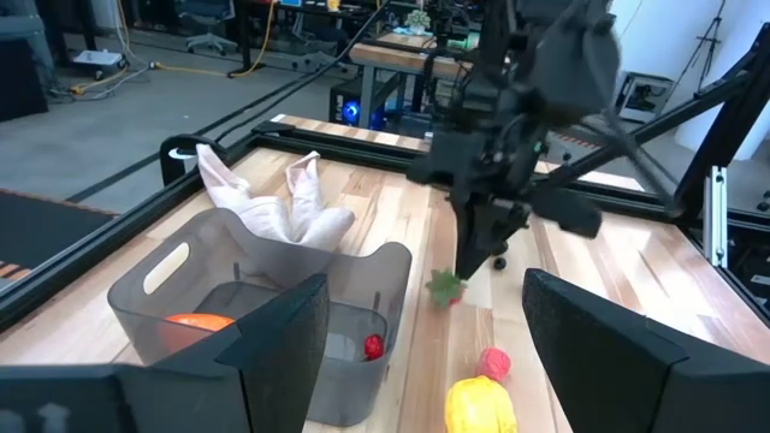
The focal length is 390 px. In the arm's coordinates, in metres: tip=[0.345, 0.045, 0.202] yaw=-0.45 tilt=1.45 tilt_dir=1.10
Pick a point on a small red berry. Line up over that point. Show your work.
Small red berry: pixel (374, 347)
Going straight down, the gripper lands: below the picture
Gap right in the picture ≈ 0.003 m
Gap up in the picture ≈ 0.151 m
Picture right, in the arm's axes = (cos(yaw), sin(yaw)) = (cos(-0.45), sin(-0.45)) = (0.900, -0.435)
Picture up, in the arm's axes = (-sin(yaw), cos(yaw)) = (0.435, 0.900)
Move = gap right × picture right + gap up × picture up = 0.003 × (0.900, -0.435) + 0.151 × (0.435, 0.900) = (0.068, 0.135) m
New position = tip + move = (0.345, 0.045) + (0.068, 0.135) = (0.413, 0.180) m
Distance to move = √(0.068² + 0.135²) = 0.151 m
Lined up already (within 0.02 m)? 0.151 ≥ 0.02, so no
